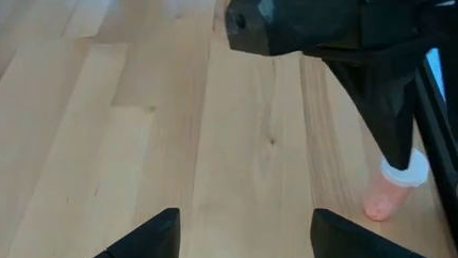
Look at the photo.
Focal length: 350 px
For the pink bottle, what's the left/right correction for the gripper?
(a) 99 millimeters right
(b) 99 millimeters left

a

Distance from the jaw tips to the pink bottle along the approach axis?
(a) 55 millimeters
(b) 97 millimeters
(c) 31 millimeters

b

